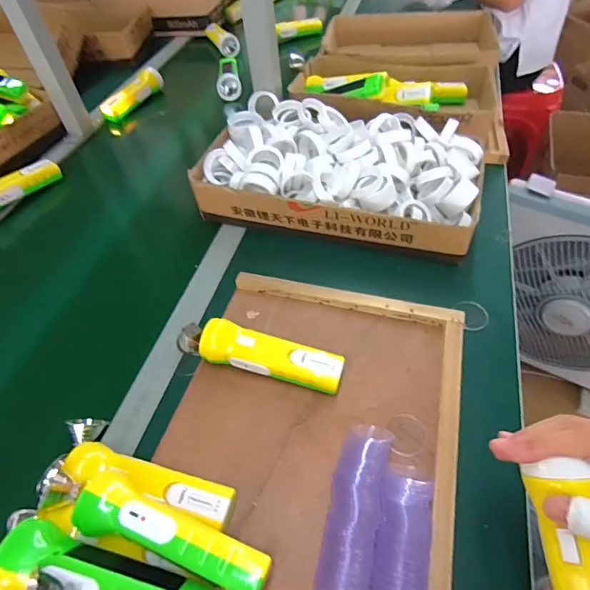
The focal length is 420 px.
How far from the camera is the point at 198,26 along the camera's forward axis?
119.3cm

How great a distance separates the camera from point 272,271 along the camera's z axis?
0.618 metres

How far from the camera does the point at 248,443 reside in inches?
17.59

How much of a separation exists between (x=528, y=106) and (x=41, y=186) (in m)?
1.422

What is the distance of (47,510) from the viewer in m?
0.362

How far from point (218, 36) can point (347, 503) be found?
46.65 inches

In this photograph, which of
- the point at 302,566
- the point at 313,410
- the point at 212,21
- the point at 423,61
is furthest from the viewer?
the point at 212,21

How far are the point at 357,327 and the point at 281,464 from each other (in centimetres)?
18.8

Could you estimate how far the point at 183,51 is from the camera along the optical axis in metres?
1.197

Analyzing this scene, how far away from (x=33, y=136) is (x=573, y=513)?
102.1 centimetres

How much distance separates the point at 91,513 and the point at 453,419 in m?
0.344

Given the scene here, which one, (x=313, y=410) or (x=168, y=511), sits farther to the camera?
(x=313, y=410)

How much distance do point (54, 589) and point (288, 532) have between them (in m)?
0.192

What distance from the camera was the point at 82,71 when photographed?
3.502ft

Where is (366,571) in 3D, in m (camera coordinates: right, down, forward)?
(0.059, 0.232, 0.349)

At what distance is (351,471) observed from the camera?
0.395 meters

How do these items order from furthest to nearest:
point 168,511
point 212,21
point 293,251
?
point 212,21, point 293,251, point 168,511

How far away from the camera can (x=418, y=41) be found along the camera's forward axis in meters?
1.006

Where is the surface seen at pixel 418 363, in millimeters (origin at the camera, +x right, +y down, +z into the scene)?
(146, 81, 492)

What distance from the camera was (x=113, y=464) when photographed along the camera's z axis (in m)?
0.391

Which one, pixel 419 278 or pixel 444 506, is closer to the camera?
pixel 444 506

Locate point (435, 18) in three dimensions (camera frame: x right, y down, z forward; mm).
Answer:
(326, -641, 968)
